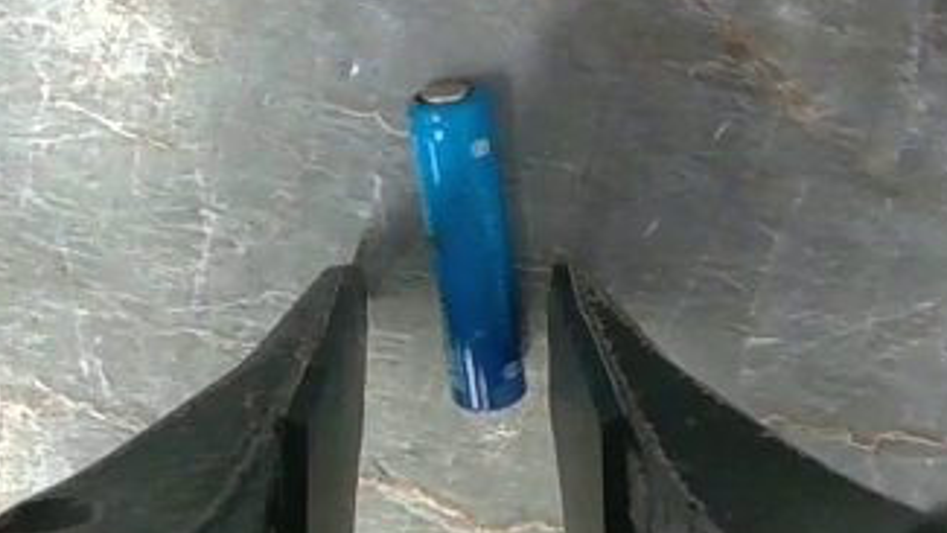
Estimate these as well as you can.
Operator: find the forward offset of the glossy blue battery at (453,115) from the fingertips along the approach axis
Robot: 1.1 centimeters.
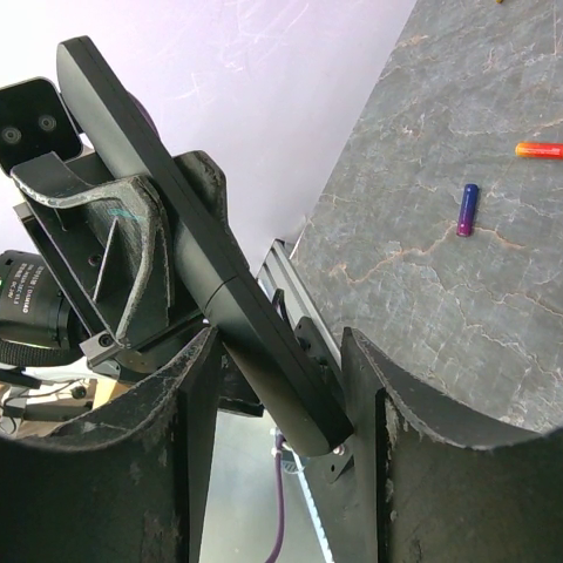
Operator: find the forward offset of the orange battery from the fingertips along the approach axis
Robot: 17.9 centimeters.
